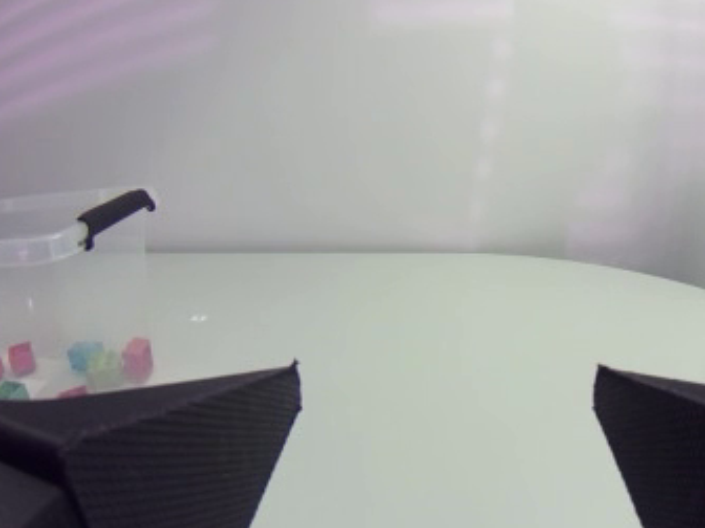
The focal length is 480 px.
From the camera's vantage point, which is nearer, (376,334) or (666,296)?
(376,334)

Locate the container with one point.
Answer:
(13, 250)

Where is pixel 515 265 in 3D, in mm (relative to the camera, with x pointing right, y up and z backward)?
(255, -2, -721)

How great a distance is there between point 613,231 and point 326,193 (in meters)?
0.52

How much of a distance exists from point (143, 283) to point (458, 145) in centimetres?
54.4

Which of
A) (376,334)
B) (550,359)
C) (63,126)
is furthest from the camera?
(63,126)

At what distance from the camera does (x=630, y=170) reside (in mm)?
738

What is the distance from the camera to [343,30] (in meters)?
0.71

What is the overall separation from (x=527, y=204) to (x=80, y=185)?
85.3 centimetres

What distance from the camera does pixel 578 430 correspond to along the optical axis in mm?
339

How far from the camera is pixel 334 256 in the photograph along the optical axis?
2.607 feet

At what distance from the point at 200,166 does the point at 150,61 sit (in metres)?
0.22

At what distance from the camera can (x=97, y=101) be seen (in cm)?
78.0

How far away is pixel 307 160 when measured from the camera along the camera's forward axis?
30.98 inches

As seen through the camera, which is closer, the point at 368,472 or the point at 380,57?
the point at 368,472

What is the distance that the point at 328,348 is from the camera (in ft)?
1.63

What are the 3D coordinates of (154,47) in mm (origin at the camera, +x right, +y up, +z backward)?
(-373, 376, -742)

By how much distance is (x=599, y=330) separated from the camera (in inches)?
19.65
